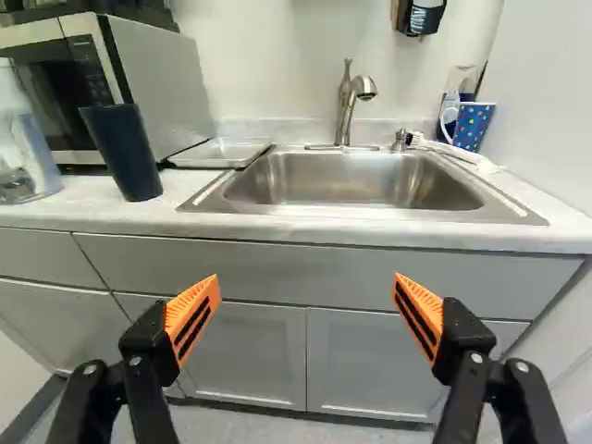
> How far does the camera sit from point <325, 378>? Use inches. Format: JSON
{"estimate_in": 26.5}
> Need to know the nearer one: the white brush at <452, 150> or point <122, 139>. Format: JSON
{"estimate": "point <122, 139>"}
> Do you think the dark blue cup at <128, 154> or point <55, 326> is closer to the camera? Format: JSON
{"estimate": "dark blue cup at <128, 154>"}
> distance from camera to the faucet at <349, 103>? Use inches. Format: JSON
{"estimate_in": 25.3}
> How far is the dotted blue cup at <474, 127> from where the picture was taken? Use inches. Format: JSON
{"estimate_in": 24.6}
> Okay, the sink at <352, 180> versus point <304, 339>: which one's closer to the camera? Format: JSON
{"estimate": "point <304, 339>"}
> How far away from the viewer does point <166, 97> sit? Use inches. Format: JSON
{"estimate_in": 22.9}
